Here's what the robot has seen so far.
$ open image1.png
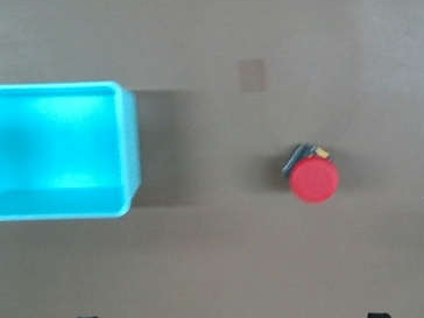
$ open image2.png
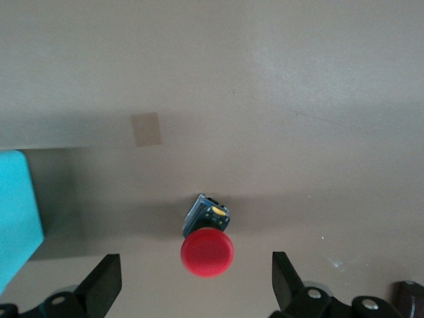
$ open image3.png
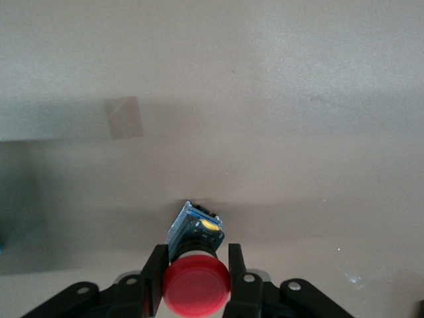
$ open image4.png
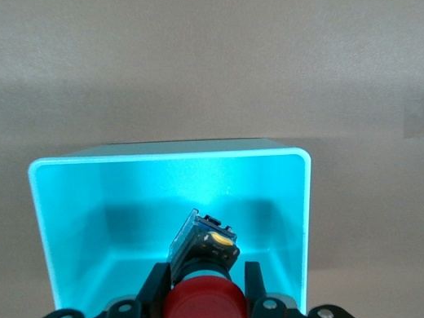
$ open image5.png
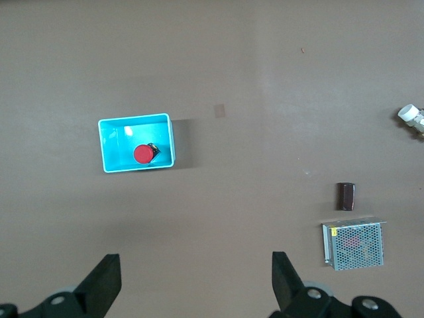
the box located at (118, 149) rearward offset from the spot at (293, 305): 19 inches.
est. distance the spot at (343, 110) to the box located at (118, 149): 20 inches.
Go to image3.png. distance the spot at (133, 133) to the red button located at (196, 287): 5 inches.
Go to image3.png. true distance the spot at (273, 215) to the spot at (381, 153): 4 inches.
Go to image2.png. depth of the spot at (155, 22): 8 inches.
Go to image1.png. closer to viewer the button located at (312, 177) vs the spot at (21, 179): The button located at (312, 177).
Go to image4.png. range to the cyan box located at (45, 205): 7 inches.
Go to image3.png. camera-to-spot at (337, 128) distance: 8 inches.
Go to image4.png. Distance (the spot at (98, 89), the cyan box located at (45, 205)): 4 inches.
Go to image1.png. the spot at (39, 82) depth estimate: 17 inches.
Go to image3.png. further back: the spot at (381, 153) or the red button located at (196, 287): The spot at (381, 153).
